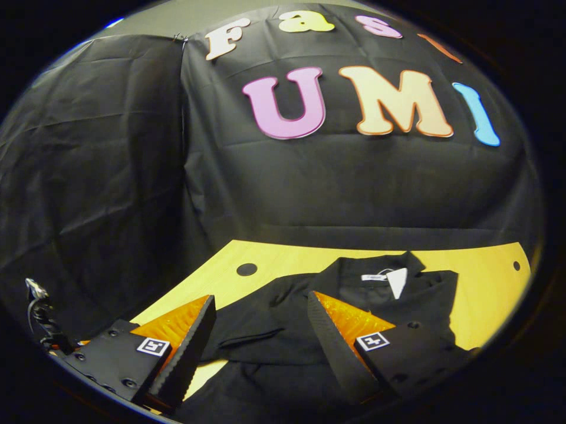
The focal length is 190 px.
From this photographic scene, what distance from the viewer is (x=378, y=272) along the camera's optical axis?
33.9cm

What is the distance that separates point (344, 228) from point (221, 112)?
710 millimetres

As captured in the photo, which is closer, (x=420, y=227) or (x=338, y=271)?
(x=338, y=271)

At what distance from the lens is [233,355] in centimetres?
19.5

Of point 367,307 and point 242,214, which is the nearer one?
point 367,307

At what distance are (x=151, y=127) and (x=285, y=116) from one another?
59.3 cm

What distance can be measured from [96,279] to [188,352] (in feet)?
2.401

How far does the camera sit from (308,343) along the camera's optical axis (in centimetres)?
21.0

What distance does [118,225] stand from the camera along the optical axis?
1.774 feet

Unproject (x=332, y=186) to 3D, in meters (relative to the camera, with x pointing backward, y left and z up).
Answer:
(-0.647, -0.171, 0.099)

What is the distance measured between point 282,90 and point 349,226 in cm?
61.3

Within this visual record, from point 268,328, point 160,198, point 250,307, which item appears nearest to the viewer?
point 268,328

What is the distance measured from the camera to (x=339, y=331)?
8.4 cm

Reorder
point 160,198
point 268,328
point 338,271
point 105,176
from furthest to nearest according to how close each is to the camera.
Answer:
1. point 160,198
2. point 105,176
3. point 338,271
4. point 268,328

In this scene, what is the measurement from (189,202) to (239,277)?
2.075ft

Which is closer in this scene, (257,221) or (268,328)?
(268,328)

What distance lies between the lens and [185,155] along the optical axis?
0.803 m

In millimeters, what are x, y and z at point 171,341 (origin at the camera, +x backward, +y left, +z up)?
(-64, 54, -73)

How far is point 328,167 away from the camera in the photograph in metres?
0.631

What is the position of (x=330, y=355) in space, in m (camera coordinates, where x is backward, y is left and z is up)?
(-0.078, -0.031, -0.089)

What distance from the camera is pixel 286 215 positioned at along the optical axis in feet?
2.407

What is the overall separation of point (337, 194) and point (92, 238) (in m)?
0.894

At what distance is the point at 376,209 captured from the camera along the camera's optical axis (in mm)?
619
